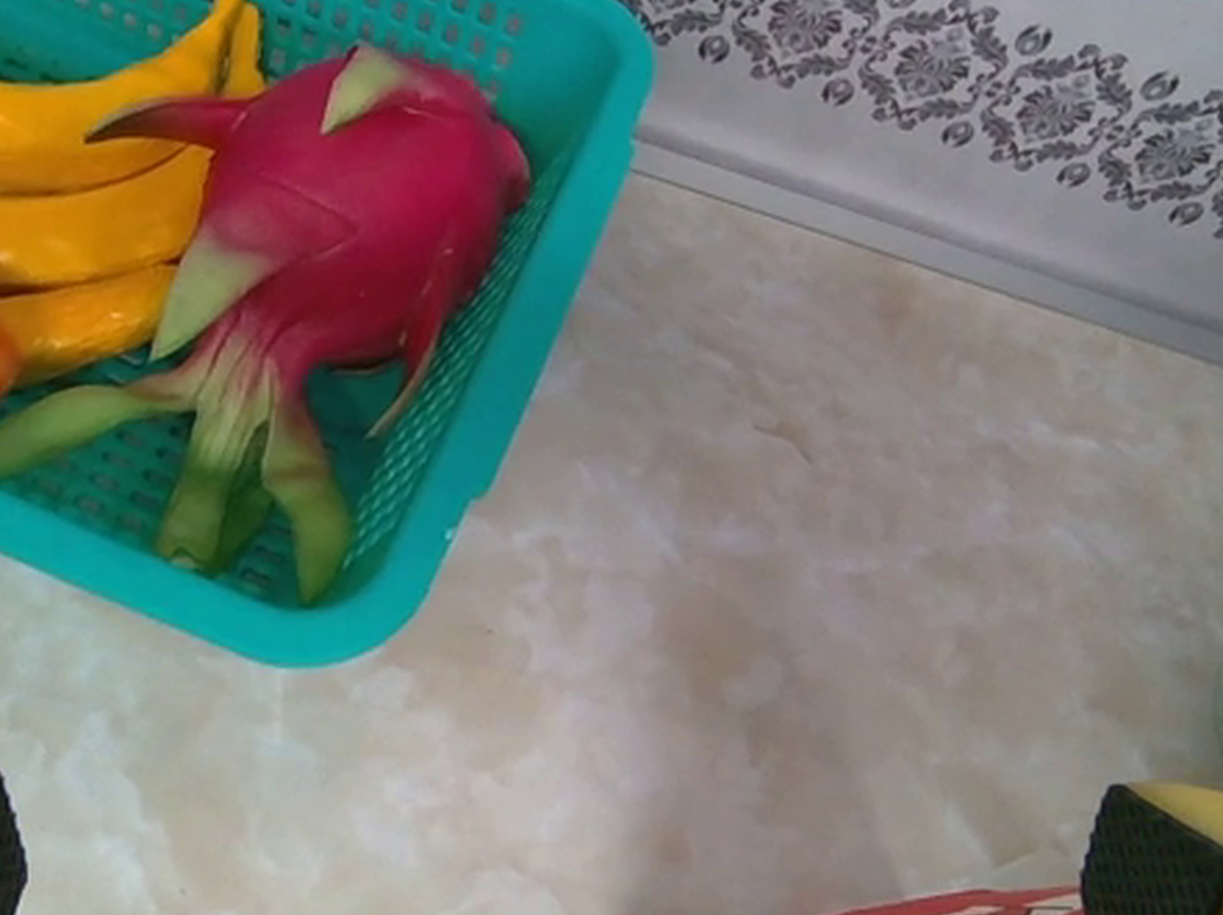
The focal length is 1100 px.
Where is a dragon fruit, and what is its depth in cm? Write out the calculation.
Pixel: (356, 203)
Edges: (183, 460), (361, 48)
Size in pixels = sqrt((361 - 183)**2 + (460 - 48)**2) = 449 px
Actual size ~ 13.8 cm
Depth = focal length * actual size / size in pixels = 1100 * 13.8 / 449 = 33.8 cm
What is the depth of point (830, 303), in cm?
48.6
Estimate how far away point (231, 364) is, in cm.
34.1
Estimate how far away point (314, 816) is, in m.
0.339
